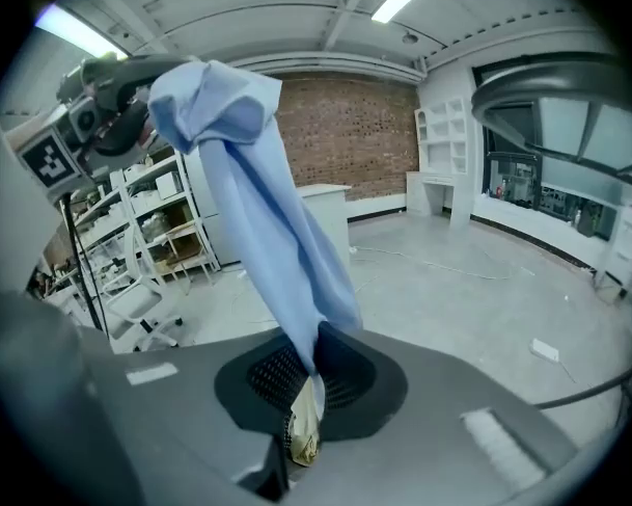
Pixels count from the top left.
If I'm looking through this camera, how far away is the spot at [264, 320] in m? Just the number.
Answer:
1.04
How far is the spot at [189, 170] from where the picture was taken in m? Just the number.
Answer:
1.30
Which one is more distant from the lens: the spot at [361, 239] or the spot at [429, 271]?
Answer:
spot at [361, 239]
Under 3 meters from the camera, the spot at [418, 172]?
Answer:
Yes.
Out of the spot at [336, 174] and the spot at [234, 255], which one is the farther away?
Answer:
spot at [336, 174]
